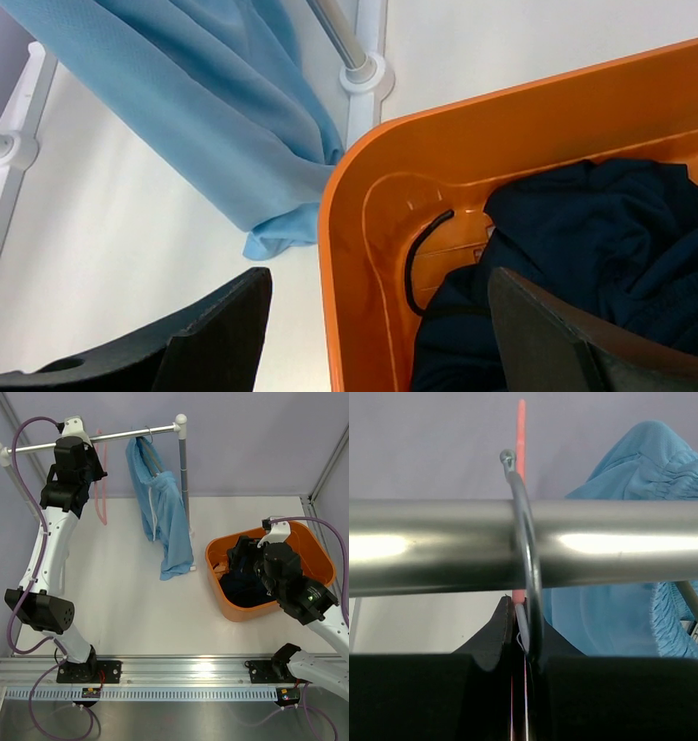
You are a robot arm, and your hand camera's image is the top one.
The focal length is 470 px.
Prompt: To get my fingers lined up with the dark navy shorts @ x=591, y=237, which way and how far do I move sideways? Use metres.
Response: 0.148m to the right, roughly.

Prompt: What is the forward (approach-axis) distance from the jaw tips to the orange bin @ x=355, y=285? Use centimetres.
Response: Roughly 8.8cm.

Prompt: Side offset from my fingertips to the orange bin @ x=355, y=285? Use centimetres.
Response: Something like 1.7cm to the left.

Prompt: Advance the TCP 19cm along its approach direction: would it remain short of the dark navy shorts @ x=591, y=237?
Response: No.

